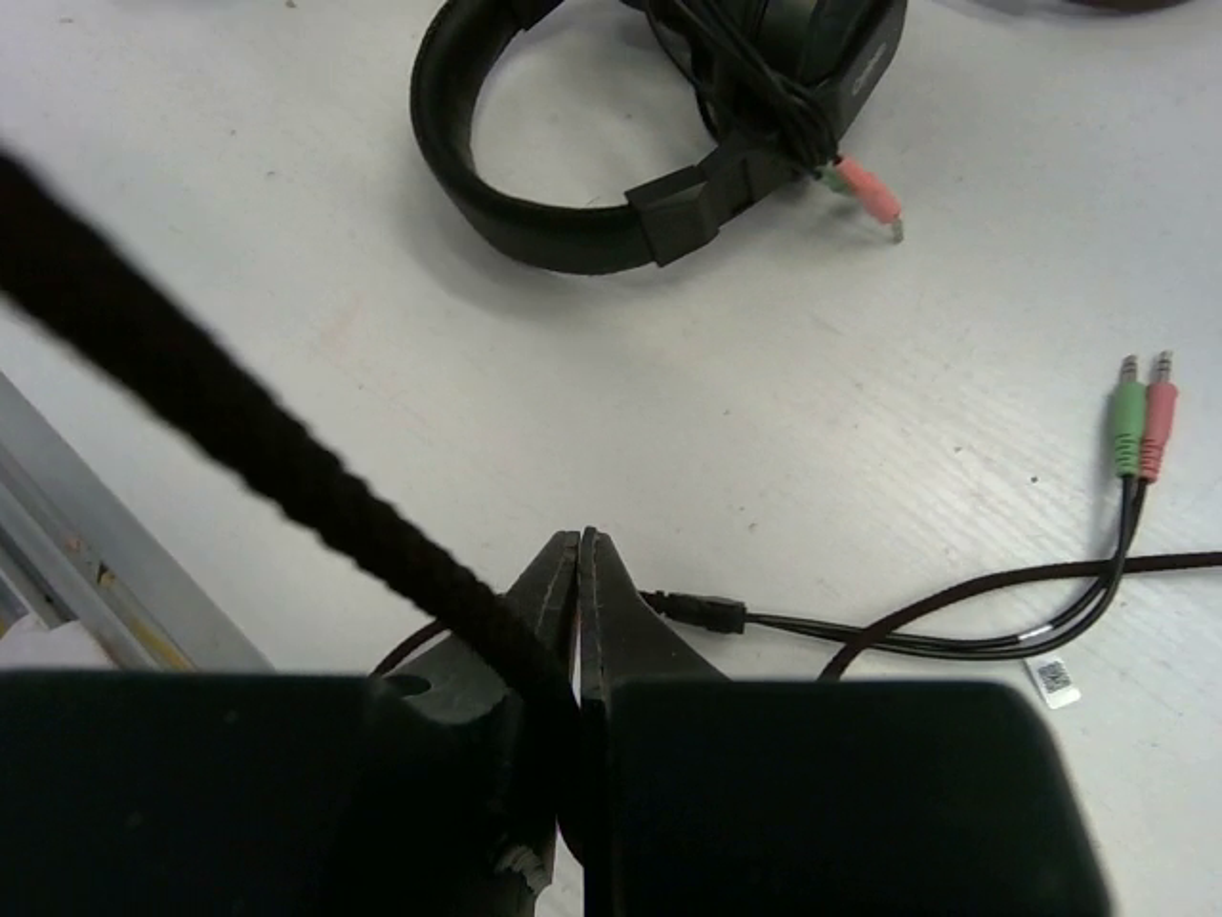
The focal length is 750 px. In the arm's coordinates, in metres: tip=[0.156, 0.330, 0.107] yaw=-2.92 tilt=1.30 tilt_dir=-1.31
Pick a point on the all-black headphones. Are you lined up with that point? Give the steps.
All-black headphones: pixel (783, 71)
Where the gripper would land, going straight down: (627, 641)
Error right in the picture ≈ 0.055 m
Error up in the picture ≈ 0.164 m
Picture right, in the arm's axes = (cos(yaw), sin(yaw)) = (cos(-2.92), sin(-2.92)) = (-0.976, -0.220)
Picture up, in the arm's axes = (-sin(yaw), cos(yaw)) = (0.220, -0.976)
Move = error right × picture right + error up × picture up = 0.055 × (-0.976, -0.220) + 0.164 × (0.220, -0.976) = (-0.018, -0.172) m
Target = tip + move = (0.156, 0.330) + (-0.018, -0.172) = (0.138, 0.158) m
Distance to move = √((-0.018)² + (-0.172)²) = 0.173 m
Lined up (within 0.02 m)? 0.173 ≥ 0.02, so no
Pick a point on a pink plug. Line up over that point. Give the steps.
Pink plug: pixel (1159, 396)
Where the gripper would land, going straight down: (627, 641)
Error right in the picture ≈ 0.171 m
Error up in the picture ≈ 0.073 m
Picture right, in the arm's axes = (cos(yaw), sin(yaw)) = (cos(-2.92), sin(-2.92)) = (-0.976, -0.220)
Picture up, in the arm's axes = (-sin(yaw), cos(yaw)) = (0.220, -0.976)
Move = error right × picture right + error up × picture up = 0.171 × (-0.976, -0.220) + 0.073 × (0.220, -0.976) = (-0.151, -0.109) m
Target = tip + move = (0.156, 0.330) + (-0.151, -0.109) = (0.005, 0.221) m
Distance to move = √((-0.151)² + (-0.109)²) = 0.186 m
Lined up before the move (within 0.02 m)? 0.186 ≥ 0.02, so no
